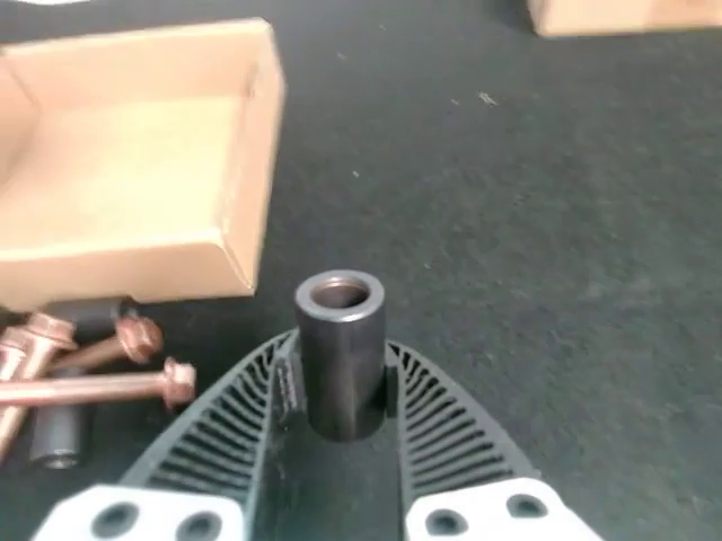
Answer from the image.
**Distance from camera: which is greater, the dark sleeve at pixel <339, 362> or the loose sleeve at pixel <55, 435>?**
The loose sleeve is the more distant one.

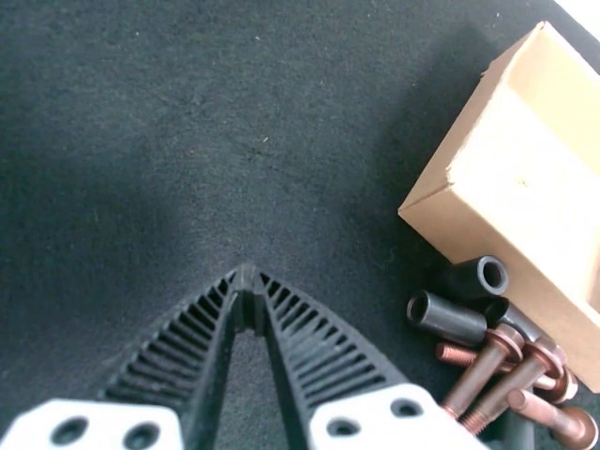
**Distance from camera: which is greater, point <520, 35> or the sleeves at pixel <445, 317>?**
Point <520, 35> is the more distant one.

